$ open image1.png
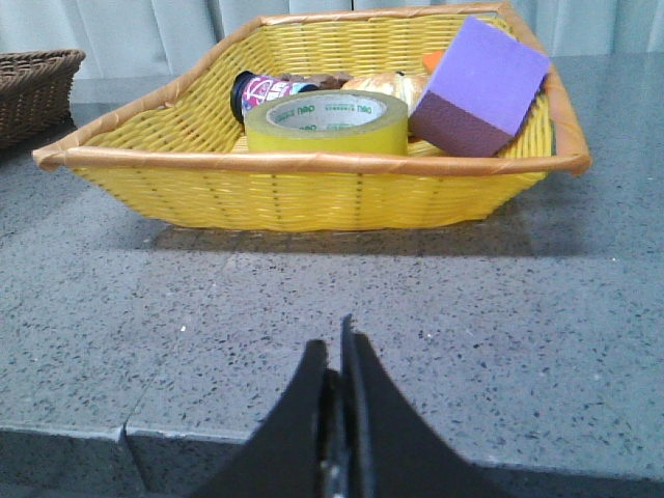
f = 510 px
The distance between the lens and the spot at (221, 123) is 18.0 inches.
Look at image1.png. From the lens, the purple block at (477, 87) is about 12.3 inches away.
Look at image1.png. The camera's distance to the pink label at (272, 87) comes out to 17.4 inches.
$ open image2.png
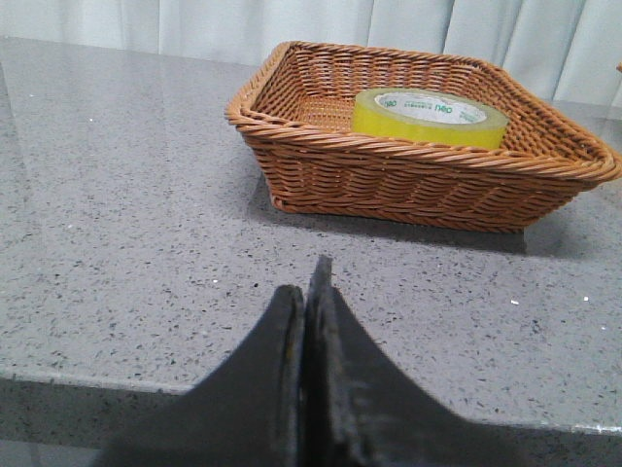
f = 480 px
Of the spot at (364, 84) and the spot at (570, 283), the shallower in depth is the spot at (570, 283).
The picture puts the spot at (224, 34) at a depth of 28.7 inches.
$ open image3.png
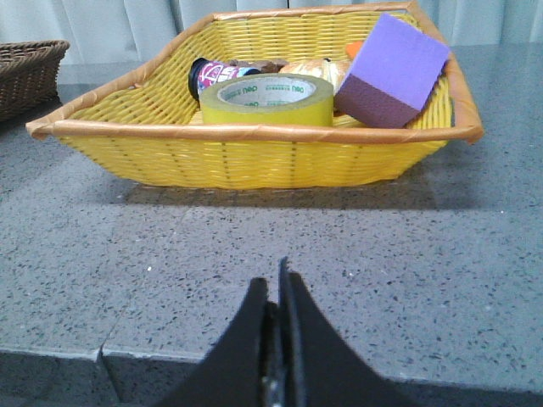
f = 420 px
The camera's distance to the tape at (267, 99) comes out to 15.4 inches.
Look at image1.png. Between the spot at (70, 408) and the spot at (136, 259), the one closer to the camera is the spot at (70, 408).
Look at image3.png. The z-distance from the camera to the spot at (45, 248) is 10.8 inches.
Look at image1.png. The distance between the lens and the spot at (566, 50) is 26.8 inches.
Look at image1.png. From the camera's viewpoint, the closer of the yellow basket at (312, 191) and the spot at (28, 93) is the yellow basket at (312, 191).
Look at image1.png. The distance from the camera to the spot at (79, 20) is 29.9 inches.
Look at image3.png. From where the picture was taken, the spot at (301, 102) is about 12.4 inches away.
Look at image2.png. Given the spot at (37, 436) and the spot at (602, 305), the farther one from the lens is the spot at (602, 305).
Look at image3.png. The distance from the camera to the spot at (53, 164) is 15.4 inches.
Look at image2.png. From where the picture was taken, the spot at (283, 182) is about 11.9 inches away.
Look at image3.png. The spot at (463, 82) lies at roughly 11.5 inches from the camera.
